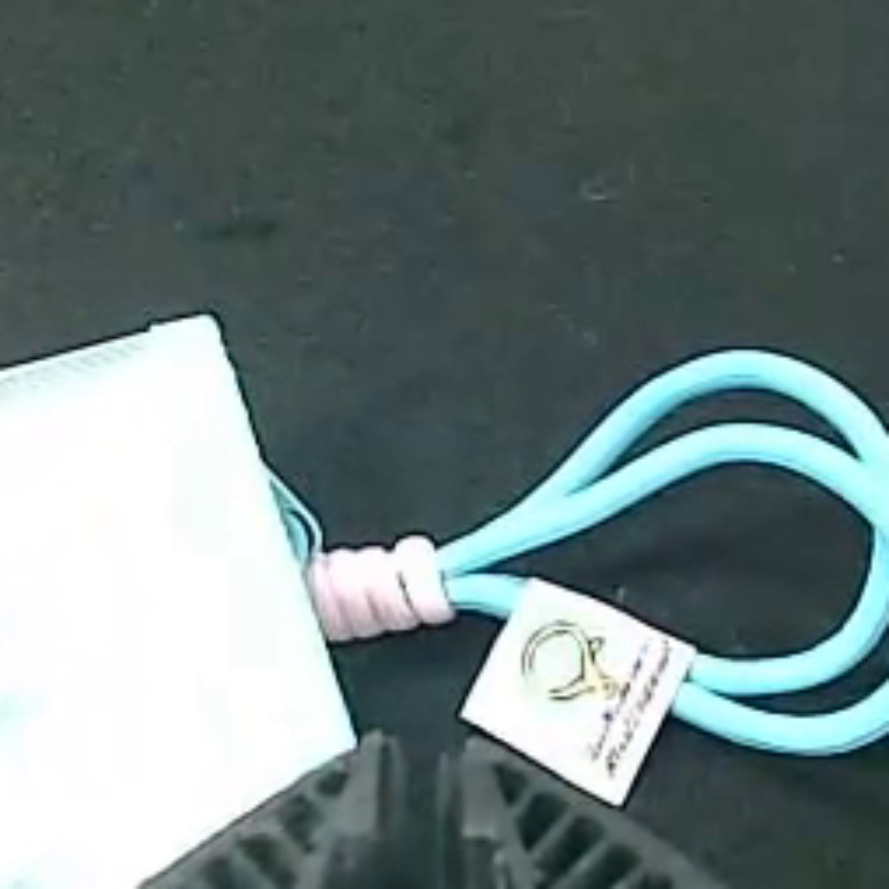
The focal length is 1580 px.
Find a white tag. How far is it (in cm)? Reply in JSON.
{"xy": [575, 687], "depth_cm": 23.8}
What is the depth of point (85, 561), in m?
0.25
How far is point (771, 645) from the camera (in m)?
0.25
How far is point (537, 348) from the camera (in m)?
0.29
